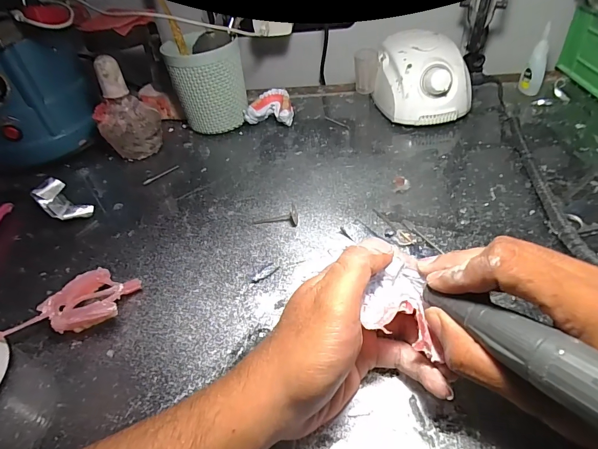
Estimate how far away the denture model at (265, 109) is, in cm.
51.4
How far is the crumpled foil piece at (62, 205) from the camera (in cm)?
39.9
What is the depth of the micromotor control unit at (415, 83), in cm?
48.2
